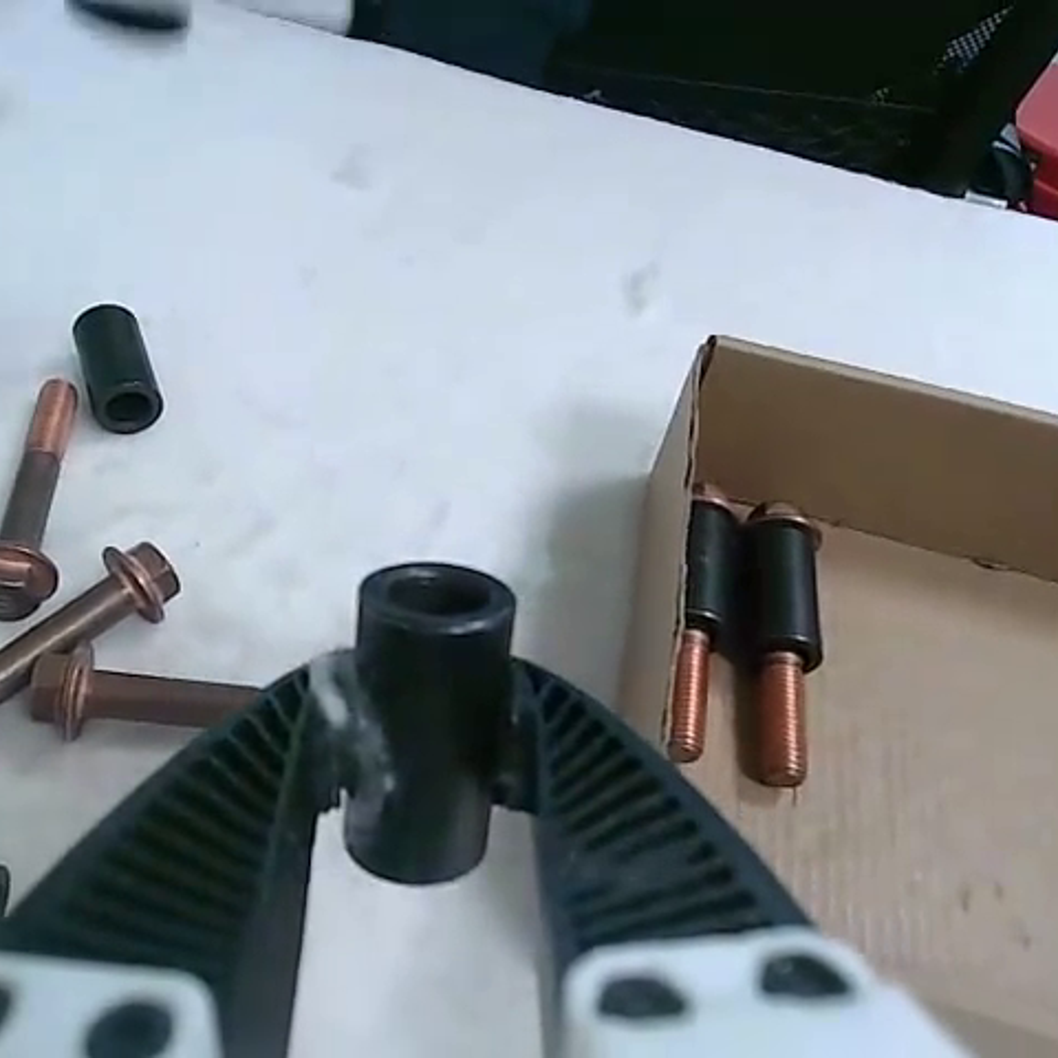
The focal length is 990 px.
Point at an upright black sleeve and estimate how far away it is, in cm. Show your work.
Location: (433, 706)
Opposite edges: (376, 721), (508, 728)
Size in pixels = √((508 − 376)² + (728 − 721)²) = 132 px
True size ≈ 1.7 cm
Distance from the camera = focal length × true size ÷ size in pixels = 990 × 1.7 ÷ 132 = 12.8 cm
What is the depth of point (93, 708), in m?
0.218
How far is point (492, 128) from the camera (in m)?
0.409
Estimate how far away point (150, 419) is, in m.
0.277
